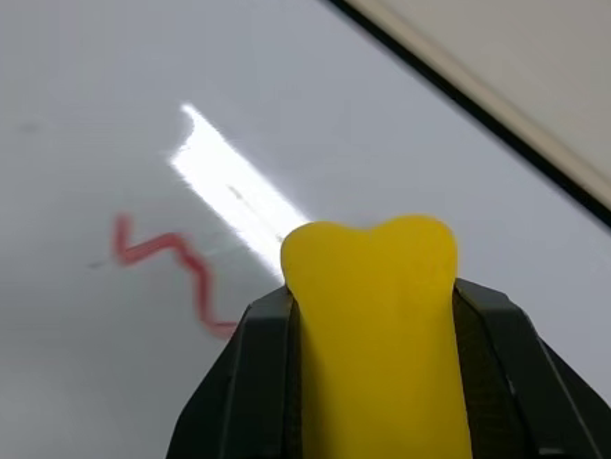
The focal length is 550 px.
<question>The eraser at pixel (375,378) — depth? Roughly is fine. Spell it out.</question>
<answer>nine centimetres</answer>
<question>distance the spot at (210,454) and the eraser at pixel (375,378)
Roughly is fine. Spell it out.</question>
<answer>three centimetres</answer>
<question>farther from camera: the spot at (397,119) than the spot at (296,259)?</question>
<answer>yes</answer>
<question>Compared with the spot at (210,454), is the spot at (391,321) farther from the camera?</question>
<answer>yes</answer>
<question>Depth reading at the spot at (375,11)? Roughly is fine. Spell it out.</question>
<answer>fourteen centimetres</answer>
<question>If I'm looking through this camera, how far away is the spot at (375,250)? Roughly is fine. Spell it out.</question>
<answer>ten centimetres</answer>
<question>camera to the spot at (227,156) distance pls
Roughly is fine. Spell it out.</question>
<answer>fourteen centimetres</answer>
